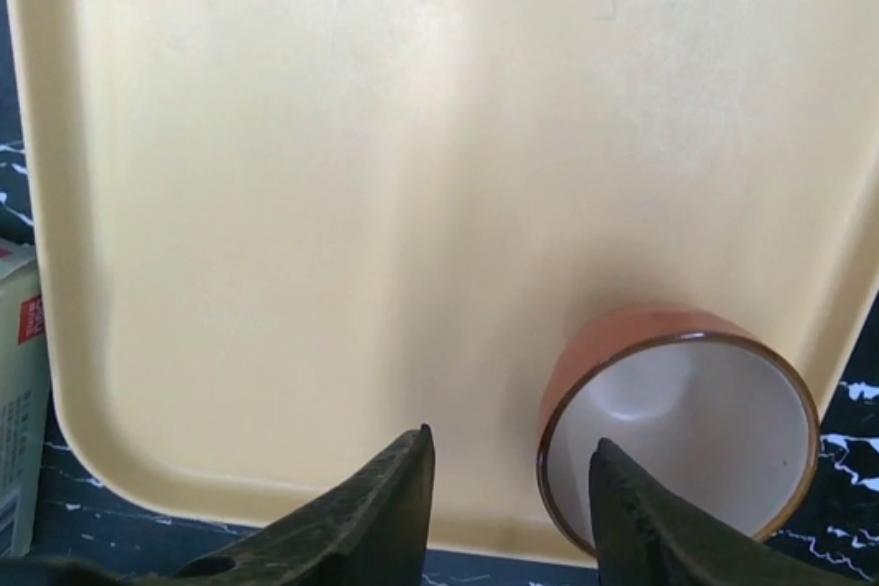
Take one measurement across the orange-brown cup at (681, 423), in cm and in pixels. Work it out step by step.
Real span ≈ 6.1 cm
Opposite edges: (540, 436), (816, 412)
Span in the image = √((816 - 540)² + (436 - 412)²) = 277 px
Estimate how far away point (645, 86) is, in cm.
16.2
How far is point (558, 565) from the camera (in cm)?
23.1
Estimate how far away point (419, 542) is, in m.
0.121
